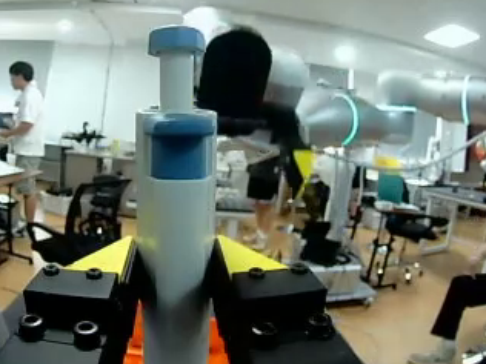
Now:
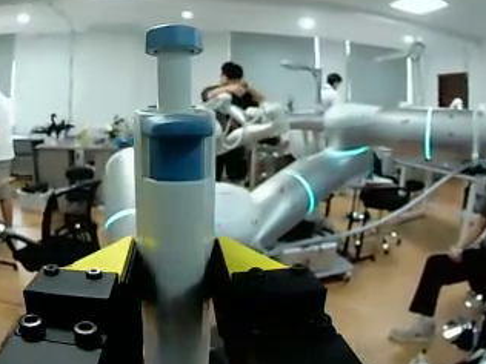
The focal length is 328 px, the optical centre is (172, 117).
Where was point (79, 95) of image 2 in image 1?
[112, 108]
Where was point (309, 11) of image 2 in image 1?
[347, 40]
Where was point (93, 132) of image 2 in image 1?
[123, 145]
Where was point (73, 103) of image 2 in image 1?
[105, 114]
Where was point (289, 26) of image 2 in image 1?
[327, 56]
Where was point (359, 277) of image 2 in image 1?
[380, 303]
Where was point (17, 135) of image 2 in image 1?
[48, 141]
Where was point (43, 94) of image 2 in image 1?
[77, 102]
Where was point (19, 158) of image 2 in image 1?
[47, 162]
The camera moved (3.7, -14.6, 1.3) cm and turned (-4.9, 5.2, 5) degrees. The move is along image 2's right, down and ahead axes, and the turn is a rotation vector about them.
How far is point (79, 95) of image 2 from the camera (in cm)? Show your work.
In image 1: (112, 108)
Lens distortion: small
With the camera's turn undone = (112, 108) rotated by (4.9, -5.2, -5) degrees = (78, 86)
Shift in y = 86 - 95 = -9 px, too small to triangulate
Depth: about 515.4 cm
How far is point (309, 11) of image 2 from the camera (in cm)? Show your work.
In image 1: (347, 40)
Lens distortion: too large to triangulate
Depth: about 390.5 cm
